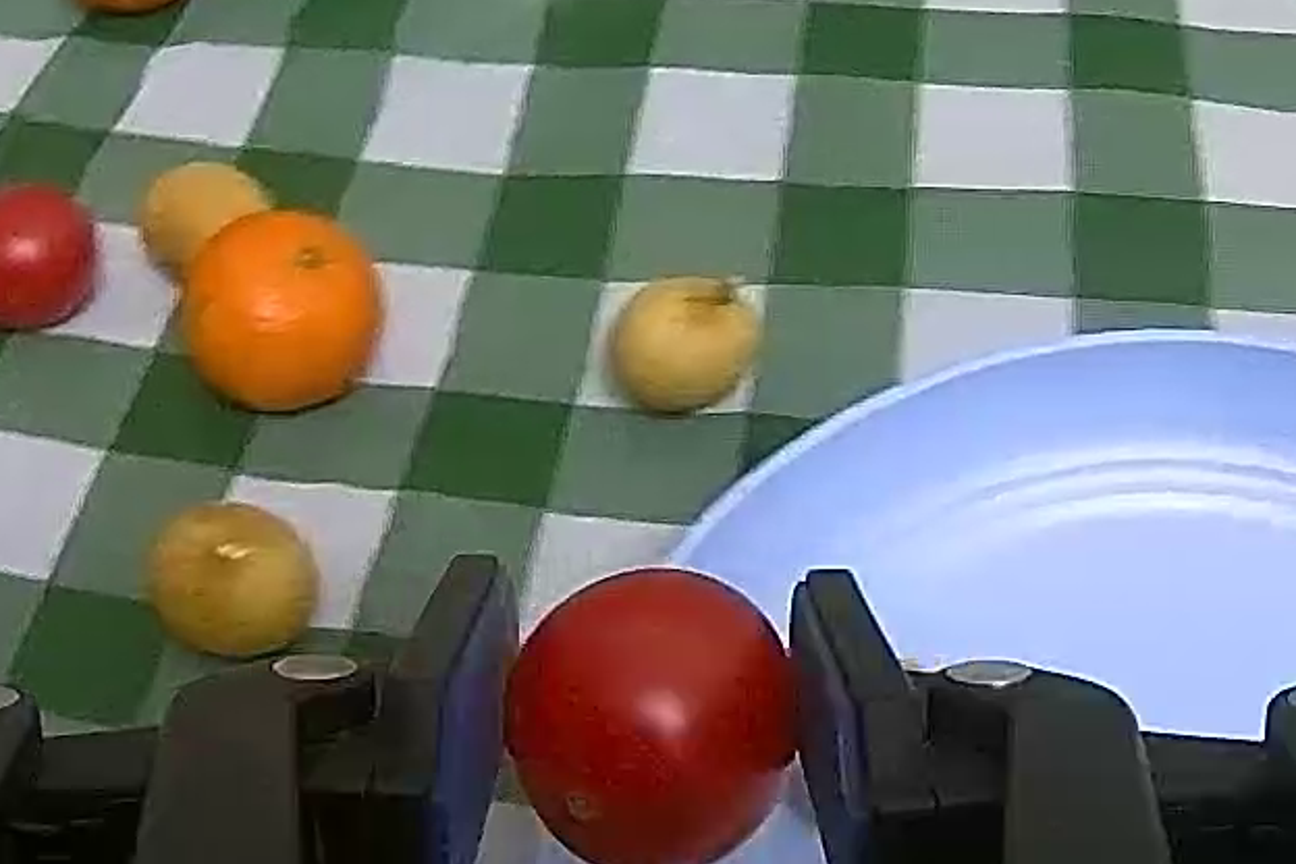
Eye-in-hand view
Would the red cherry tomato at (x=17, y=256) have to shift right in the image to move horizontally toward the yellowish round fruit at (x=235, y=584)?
yes
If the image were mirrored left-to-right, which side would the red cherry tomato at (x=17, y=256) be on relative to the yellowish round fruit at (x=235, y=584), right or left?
right
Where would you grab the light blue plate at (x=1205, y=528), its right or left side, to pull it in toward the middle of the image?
left
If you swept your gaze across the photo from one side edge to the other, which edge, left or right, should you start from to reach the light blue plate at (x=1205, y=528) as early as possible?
right
